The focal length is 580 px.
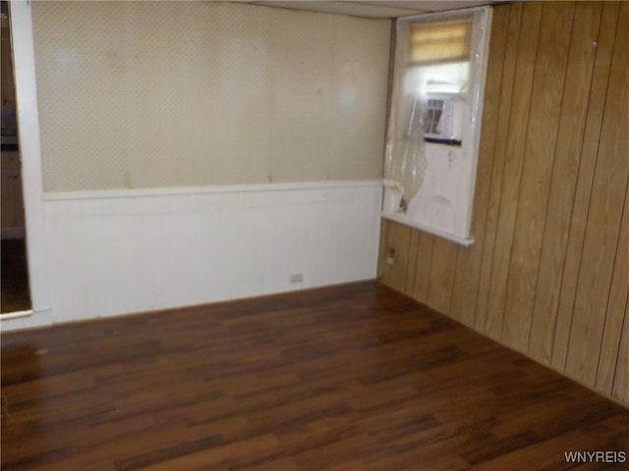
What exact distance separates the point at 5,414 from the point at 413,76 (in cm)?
330

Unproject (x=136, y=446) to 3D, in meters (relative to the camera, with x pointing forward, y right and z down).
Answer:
(2.49, -0.77, 0.91)

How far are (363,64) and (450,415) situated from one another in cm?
267

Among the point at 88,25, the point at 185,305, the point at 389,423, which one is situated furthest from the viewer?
the point at 185,305

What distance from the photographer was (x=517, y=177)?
348 centimetres

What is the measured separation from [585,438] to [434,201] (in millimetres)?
1903

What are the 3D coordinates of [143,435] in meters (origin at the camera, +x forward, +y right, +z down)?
(2.58, -0.76, 0.89)

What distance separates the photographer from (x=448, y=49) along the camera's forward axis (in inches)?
152

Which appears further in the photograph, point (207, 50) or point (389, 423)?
point (207, 50)

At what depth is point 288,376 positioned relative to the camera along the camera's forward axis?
10.4ft

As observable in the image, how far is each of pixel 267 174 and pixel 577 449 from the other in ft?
8.57

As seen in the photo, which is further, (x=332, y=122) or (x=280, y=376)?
(x=332, y=122)

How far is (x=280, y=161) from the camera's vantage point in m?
4.21

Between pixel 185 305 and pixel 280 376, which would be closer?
pixel 280 376

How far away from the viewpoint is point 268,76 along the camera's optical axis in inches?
158

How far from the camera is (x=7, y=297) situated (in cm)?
404

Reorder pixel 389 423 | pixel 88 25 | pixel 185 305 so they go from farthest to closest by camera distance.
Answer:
pixel 185 305 > pixel 88 25 > pixel 389 423

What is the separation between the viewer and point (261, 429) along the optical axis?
105 inches

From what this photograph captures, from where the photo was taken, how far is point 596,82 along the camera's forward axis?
298 centimetres

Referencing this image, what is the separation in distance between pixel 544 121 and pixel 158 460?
266cm

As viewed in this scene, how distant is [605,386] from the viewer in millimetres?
3074

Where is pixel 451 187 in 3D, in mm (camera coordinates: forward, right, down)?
(3951, 938, -326)

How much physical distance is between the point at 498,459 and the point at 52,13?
330 centimetres
